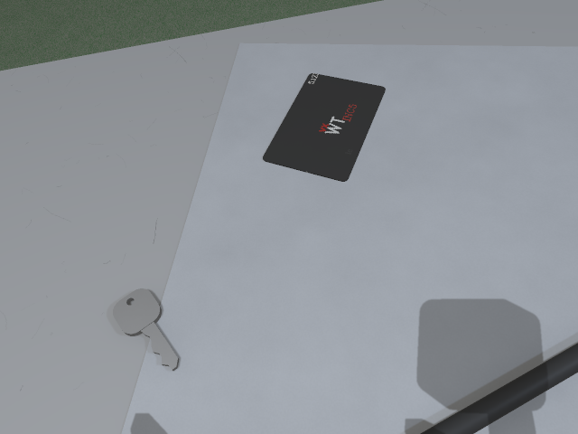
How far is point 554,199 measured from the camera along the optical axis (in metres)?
0.258

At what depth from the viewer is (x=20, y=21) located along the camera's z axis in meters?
1.975

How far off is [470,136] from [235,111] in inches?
5.83

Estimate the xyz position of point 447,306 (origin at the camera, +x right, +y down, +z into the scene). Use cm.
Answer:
(7.4, 4.2, 22.6)

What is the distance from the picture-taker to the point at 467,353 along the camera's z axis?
21.3 centimetres

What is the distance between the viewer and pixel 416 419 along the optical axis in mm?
198

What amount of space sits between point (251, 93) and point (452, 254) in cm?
17.0

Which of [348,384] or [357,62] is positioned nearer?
[348,384]

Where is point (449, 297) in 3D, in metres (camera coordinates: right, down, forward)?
(0.076, 0.039, 0.229)

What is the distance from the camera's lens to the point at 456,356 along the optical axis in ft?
0.697

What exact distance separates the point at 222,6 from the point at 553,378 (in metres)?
2.012

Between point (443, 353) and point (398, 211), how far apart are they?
79 mm

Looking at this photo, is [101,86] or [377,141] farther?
[101,86]

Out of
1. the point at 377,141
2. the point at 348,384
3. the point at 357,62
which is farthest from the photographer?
the point at 357,62

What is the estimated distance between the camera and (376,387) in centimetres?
20.6

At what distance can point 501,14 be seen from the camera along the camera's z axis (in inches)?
14.07

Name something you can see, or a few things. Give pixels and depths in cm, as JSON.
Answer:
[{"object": "card", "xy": [325, 127], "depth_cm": 29.8}, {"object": "key", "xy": [144, 323], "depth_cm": 22.4}, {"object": "pen", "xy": [530, 384], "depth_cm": 19.5}]

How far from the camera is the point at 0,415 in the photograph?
0.206 meters
